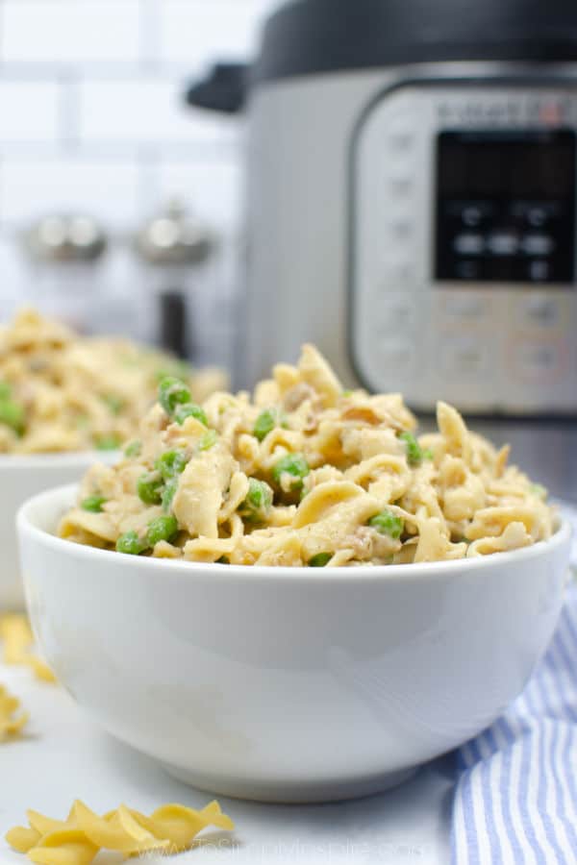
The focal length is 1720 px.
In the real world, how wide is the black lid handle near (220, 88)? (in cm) 3.3 centimeters.
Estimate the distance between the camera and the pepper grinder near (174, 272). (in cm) 107.8 centimeters.
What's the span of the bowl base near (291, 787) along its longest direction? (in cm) 7.2 centimeters.
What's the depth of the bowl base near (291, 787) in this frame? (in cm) 51.3 centimeters.
